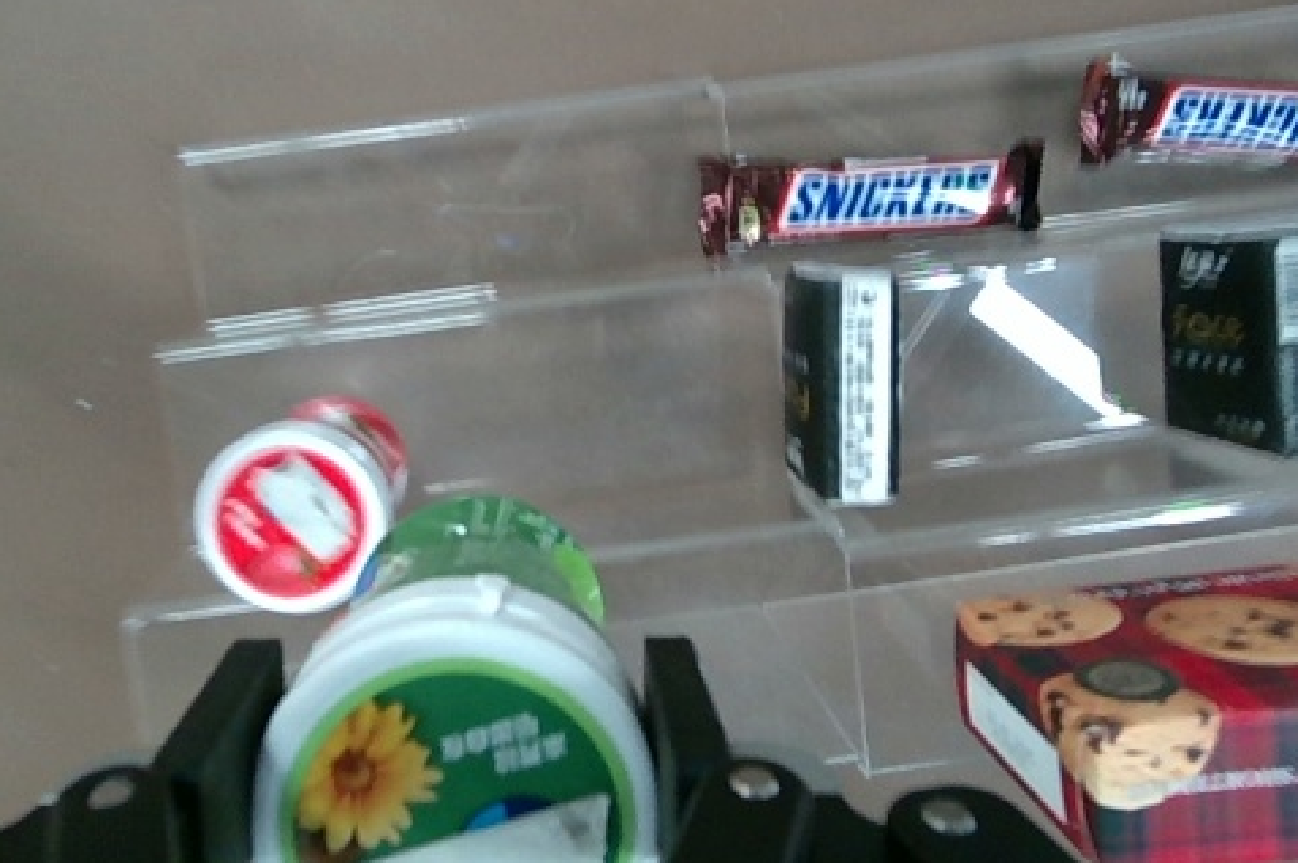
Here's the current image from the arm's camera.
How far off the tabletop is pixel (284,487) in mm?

171 mm

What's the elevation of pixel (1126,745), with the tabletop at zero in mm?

232 mm

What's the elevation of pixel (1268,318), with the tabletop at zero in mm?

143 mm

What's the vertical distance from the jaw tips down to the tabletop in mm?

322 mm

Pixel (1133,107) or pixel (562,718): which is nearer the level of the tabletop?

Pixel (1133,107)

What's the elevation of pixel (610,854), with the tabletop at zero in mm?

341 mm

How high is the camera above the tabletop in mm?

474 mm

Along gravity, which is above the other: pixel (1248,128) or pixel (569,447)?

Pixel (1248,128)

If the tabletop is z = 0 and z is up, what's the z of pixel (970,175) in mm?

50 mm

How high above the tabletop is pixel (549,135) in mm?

0 mm

